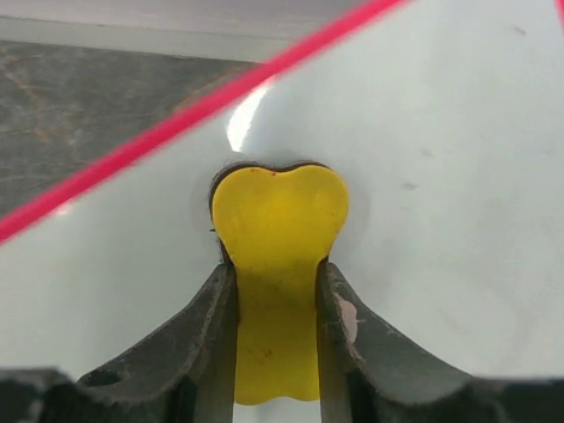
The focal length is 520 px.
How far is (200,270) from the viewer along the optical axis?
0.499 feet

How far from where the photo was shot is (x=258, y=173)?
137mm

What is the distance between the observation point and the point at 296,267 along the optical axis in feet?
0.461

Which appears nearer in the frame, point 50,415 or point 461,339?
point 50,415

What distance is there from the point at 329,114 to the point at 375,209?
0.032 meters

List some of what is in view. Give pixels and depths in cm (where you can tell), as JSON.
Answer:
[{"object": "yellow eraser", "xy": [280, 204], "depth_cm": 13.8}, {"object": "whiteboard", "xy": [463, 187]}]

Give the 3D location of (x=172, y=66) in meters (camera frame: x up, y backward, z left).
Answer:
(0.109, -0.387, 0.082)

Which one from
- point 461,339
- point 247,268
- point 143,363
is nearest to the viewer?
point 143,363

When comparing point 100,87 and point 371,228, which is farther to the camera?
point 100,87

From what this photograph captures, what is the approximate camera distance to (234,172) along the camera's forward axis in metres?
0.139

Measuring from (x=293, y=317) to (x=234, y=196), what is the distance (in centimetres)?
3.7

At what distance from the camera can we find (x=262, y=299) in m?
0.142

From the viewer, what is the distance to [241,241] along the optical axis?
0.455 ft

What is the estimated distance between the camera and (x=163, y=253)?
0.489ft

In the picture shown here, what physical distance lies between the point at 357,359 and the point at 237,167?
0.076 m

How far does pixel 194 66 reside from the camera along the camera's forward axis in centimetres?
38.4

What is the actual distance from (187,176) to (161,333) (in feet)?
0.196

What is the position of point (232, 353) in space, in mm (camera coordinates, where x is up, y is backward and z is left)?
(-33, -120, 12)
